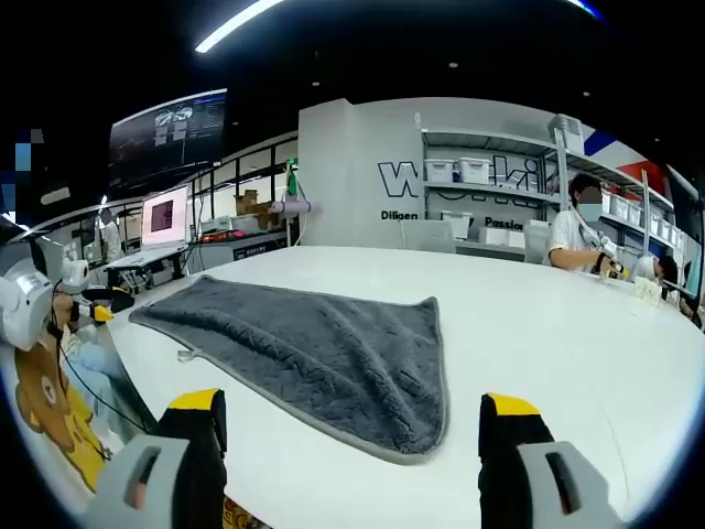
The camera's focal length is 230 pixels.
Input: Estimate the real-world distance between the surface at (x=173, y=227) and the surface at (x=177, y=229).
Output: 2.9 cm
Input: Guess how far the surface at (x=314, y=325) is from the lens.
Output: 36.5 cm
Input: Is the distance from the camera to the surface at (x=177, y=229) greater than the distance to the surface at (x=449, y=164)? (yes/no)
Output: no
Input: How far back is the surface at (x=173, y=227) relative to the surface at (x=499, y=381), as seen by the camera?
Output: 44.8 cm
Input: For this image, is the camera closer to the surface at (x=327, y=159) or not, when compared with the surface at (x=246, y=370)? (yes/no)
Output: no
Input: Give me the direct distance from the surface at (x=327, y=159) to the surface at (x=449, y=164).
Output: 149.5 cm
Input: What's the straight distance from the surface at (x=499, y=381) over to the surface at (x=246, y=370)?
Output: 31.7 cm
